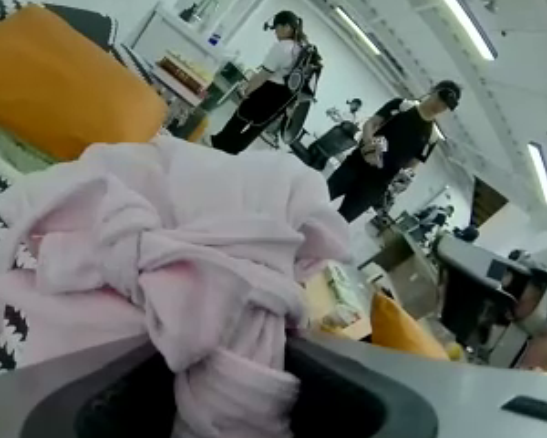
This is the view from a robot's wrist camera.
the pink cloth at (183,263) observed depth: 3.6 inches
sensor-to-point at (216,309) distance: 3.5 inches
depth of the point at (471,249): 10.2 inches
